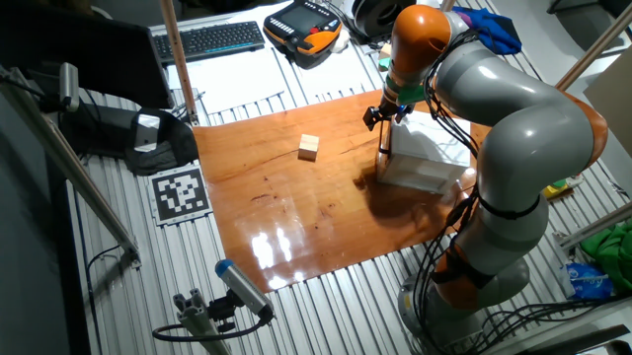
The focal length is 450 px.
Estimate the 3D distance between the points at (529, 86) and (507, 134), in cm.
14.6
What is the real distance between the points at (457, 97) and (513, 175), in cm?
20.8
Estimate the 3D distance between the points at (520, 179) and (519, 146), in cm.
5.6
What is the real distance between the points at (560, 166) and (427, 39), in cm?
39.9
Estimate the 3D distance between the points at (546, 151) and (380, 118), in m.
0.612
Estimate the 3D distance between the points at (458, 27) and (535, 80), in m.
0.263
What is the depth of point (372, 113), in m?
1.237
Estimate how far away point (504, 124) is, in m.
0.737
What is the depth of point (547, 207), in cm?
82.4
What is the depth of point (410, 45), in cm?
97.7
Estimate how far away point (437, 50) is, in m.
0.983
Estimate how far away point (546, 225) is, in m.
0.838
